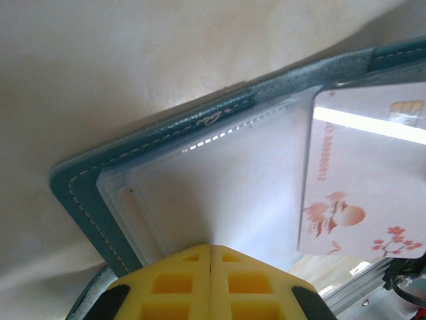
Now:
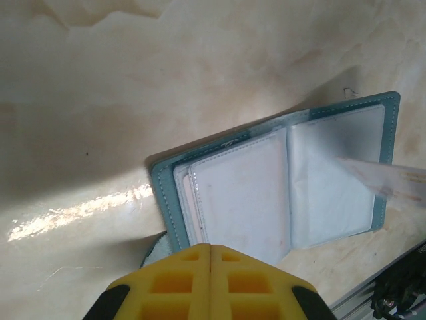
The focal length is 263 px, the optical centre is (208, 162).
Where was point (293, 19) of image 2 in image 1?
out of view
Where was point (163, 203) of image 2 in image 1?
[90, 230]
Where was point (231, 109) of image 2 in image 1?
[219, 49]
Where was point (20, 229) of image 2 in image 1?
out of view
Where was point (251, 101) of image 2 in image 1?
[262, 32]
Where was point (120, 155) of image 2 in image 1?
out of view
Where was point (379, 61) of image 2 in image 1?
out of view
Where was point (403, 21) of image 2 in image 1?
out of view
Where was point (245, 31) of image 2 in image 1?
out of view
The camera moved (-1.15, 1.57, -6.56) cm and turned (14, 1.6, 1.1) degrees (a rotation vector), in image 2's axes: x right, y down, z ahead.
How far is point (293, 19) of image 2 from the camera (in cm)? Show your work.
Same point in image 1: out of view, so can't triangulate
Depth by eye: about 13.7 cm
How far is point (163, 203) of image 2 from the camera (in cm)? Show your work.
Same point in image 1: (90, 230)
Lens distortion: small
Without the rotation = (90, 230) rotated by (-14, -1.6, -1.1) degrees = (70, 309)
Parallax in y = 309 - 203 = 106 px
Pixels from centre = 309 - 162 = 147 px
Depth = (focal length * move down - pixels from centre * move ahead) / parallax = (263 * 1.57 - 147 * (-6.56)) / 106 = (412.91 - (-964.32)) / 106 = 1377.23 / 106 = 13.0 cm
